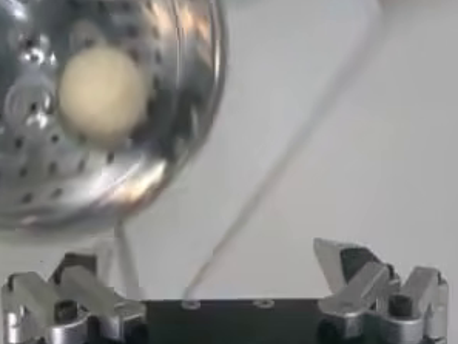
The physical width of the cream-white round baozi comes out to 74 millimeters.
